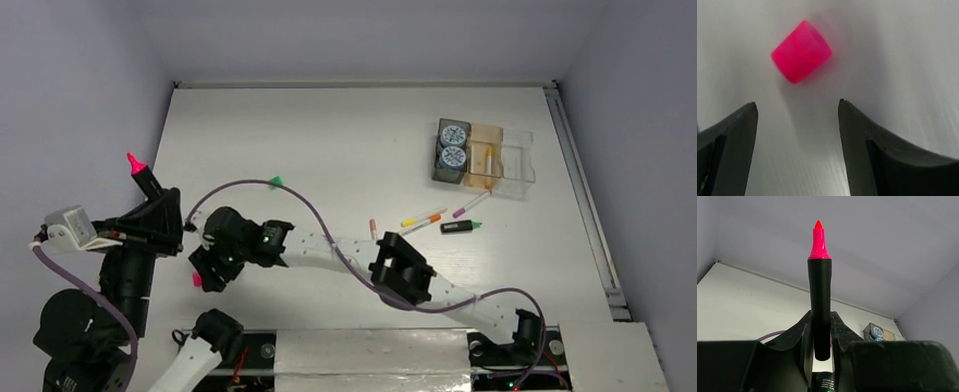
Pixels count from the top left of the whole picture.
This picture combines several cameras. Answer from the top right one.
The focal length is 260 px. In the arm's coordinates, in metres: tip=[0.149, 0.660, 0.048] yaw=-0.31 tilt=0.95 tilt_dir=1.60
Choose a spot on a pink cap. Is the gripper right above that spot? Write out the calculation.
Pink cap: at (801, 52)
Where the gripper would land: (808, 104)
Error right in the picture ≈ 0.004 m
Error up in the picture ≈ 0.032 m
Picture right, in the arm's axes = (cos(yaw), sin(yaw)) = (cos(-0.31), sin(-0.31)) = (0.952, -0.305)
Picture up, in the arm's axes = (-sin(yaw), cos(yaw)) = (0.305, 0.952)
Move = error right × picture right + error up × picture up = 0.004 × (0.952, -0.305) + 0.032 × (0.305, 0.952) = (0.014, 0.029) m
Target = tip + move = (0.149, 0.660) + (0.014, 0.029) = (0.163, 0.689) m
Length of the move = √(0.014² + 0.029²) = 0.032 m
Lined up (within 0.02 m)? 0.032 ≥ 0.02, so no
